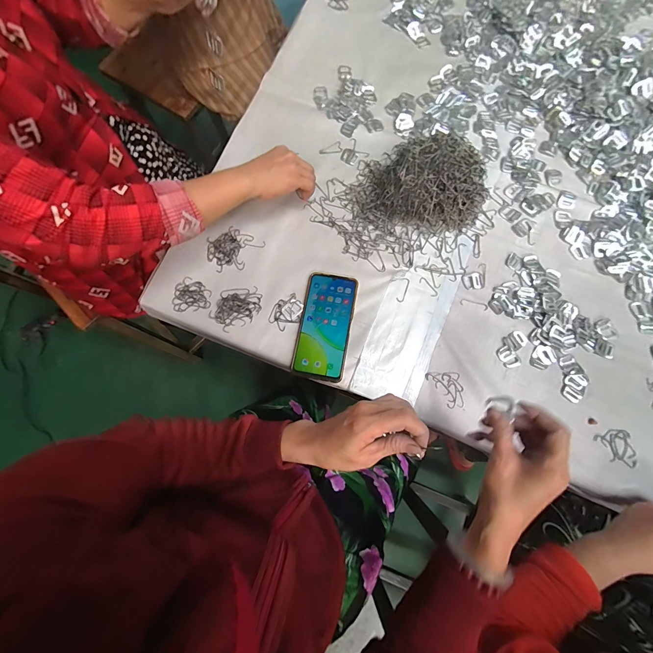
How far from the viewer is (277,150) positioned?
0.47 meters

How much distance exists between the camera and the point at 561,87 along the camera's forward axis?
1.877 ft

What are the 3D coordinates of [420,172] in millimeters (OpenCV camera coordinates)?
(143, -233, 473)

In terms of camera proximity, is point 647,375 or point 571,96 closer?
point 647,375

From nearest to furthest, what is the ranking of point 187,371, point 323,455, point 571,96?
point 323,455 < point 571,96 < point 187,371

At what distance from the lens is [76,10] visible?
0.47m

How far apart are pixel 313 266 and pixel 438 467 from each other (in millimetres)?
819

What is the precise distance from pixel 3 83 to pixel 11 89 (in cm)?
1.1

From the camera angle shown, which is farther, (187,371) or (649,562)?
(187,371)

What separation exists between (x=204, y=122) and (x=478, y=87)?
1125 millimetres

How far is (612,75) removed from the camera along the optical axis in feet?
1.83

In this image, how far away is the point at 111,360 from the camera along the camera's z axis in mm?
1401

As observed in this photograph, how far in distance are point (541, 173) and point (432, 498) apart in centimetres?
91.0

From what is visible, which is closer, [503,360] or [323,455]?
[323,455]

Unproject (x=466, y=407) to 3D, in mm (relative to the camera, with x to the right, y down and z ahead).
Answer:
(207, 120, 462)

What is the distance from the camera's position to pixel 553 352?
0.48 meters

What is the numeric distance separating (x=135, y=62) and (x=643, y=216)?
45.80 inches

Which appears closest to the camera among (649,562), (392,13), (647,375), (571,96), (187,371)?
(649,562)

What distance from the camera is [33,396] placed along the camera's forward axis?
133.5cm

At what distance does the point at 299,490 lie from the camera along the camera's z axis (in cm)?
43.9

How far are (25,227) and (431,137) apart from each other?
0.52m

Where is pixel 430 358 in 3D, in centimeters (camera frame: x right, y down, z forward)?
(15.9, 4.9, 48.0)

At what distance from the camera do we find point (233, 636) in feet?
0.53
